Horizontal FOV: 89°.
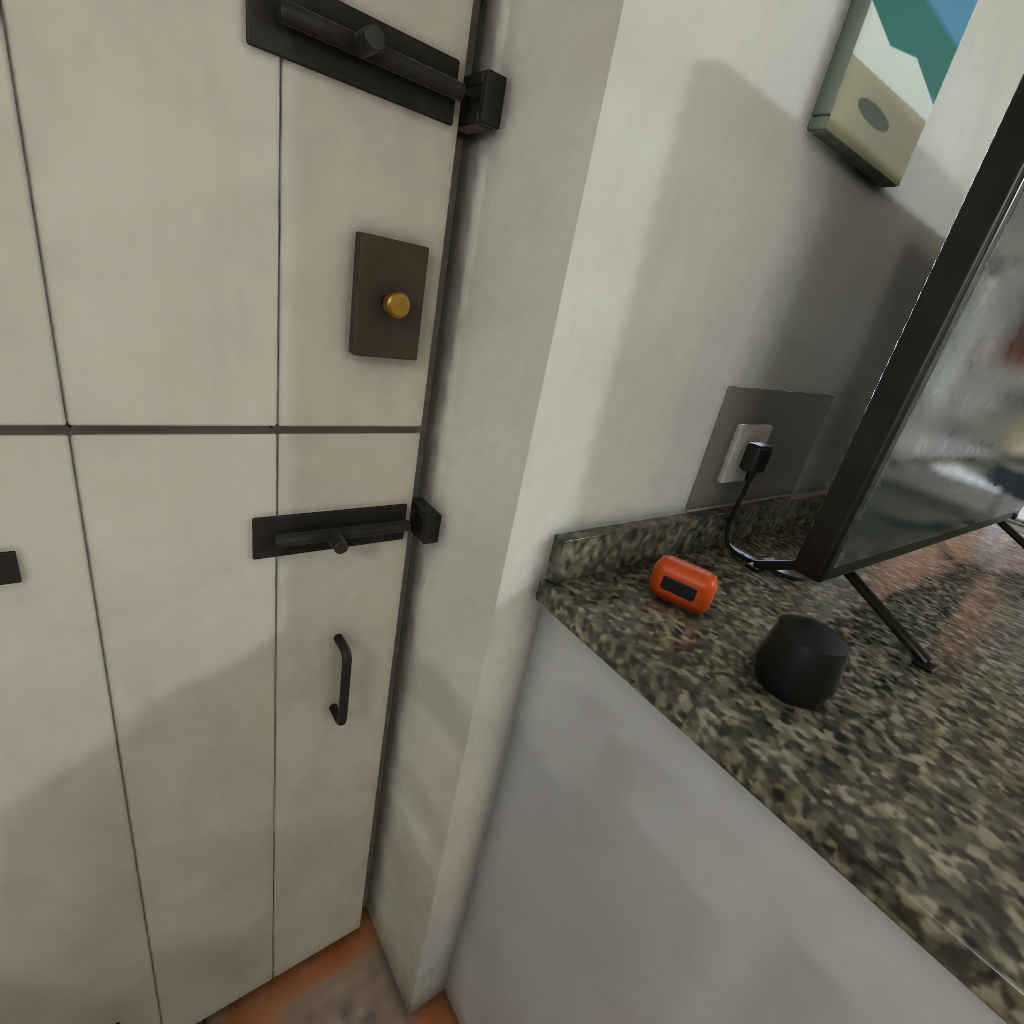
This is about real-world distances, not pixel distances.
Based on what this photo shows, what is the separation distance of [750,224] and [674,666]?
0.459 m

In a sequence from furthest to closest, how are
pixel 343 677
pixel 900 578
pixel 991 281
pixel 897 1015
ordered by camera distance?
1. pixel 900 578
2. pixel 343 677
3. pixel 991 281
4. pixel 897 1015

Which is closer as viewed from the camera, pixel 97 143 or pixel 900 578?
pixel 97 143

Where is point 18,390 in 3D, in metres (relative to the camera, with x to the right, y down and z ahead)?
(-0.373, -0.092, 0.391)

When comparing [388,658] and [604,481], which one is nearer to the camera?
[604,481]

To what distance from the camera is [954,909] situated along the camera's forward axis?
31.6 cm

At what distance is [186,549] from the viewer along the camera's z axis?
0.512 m

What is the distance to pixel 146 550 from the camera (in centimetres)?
49.1

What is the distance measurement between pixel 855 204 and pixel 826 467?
452mm

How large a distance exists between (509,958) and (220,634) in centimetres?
63.3

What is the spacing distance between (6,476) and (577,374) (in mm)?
480

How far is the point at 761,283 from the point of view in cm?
59.5

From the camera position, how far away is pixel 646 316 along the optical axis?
510 millimetres

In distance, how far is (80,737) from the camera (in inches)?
20.91

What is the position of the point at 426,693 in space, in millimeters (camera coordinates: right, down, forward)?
(-121, 256, 729)

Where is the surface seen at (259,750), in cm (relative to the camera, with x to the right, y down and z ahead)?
(-32.9, 31.1, 67.4)

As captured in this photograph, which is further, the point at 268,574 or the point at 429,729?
the point at 429,729

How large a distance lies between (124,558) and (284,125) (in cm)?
40.2

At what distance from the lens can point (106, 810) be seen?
58.4 cm

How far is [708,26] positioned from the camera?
411 mm

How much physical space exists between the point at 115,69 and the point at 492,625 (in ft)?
1.782

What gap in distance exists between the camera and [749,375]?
66.3cm

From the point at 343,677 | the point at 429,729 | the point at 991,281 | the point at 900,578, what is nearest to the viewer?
the point at 991,281
